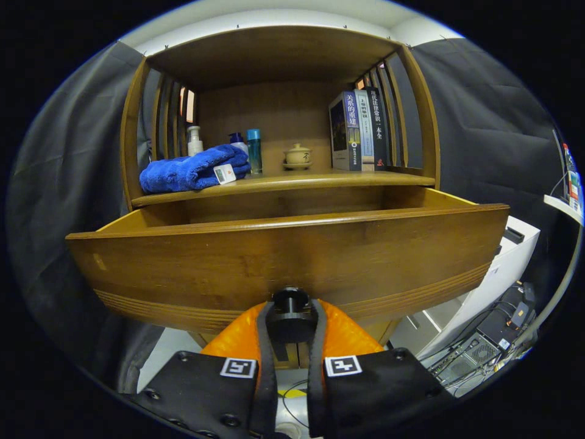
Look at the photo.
Which of the two, the countertop at (325, 180) or the spot at pixel (362, 288), is further from the camera? -> countertop at (325, 180)
Say which is nearer to the lens: the folded blue towel at (195, 169) or the small lidded pot at (297, 156). -> folded blue towel
Tell me how far into the scene the spot at pixel (447, 307) sits, measured from the camera. In m, please. -> 0.396
Tell me the distance from the camera to the spot at pixel (150, 183). In m, please. -> 0.278
